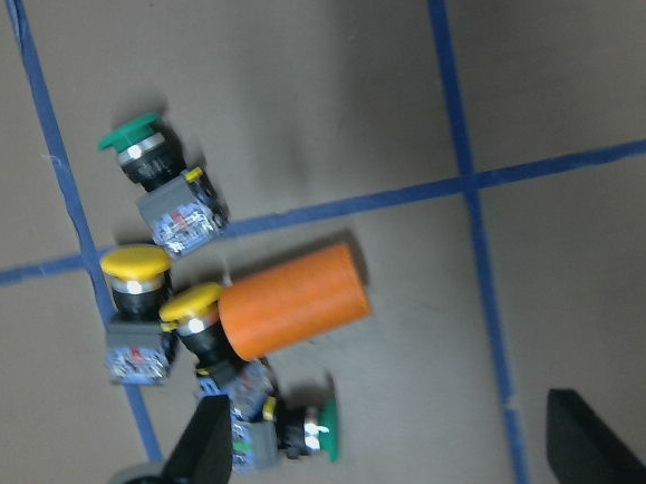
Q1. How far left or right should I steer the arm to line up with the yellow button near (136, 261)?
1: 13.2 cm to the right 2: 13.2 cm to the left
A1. 2

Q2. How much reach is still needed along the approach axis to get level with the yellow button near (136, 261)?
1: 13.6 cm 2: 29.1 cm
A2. 1

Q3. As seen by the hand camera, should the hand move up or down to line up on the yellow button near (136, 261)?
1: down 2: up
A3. 2

